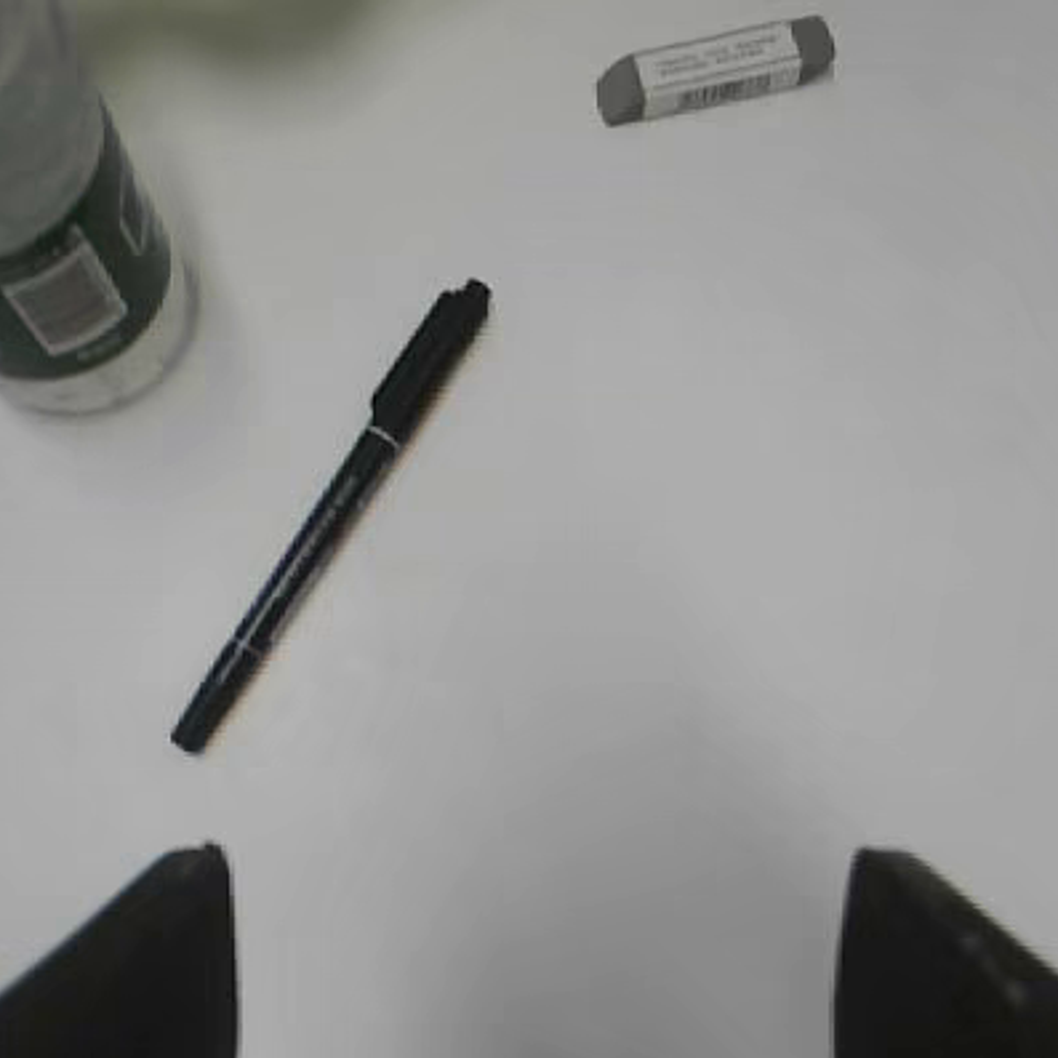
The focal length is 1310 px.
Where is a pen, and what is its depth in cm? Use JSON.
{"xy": [446, 334], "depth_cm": 33.9}
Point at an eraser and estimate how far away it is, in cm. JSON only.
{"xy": [760, 59], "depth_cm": 35.8}
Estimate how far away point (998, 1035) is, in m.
0.09
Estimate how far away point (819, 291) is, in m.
0.35
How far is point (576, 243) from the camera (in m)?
0.36
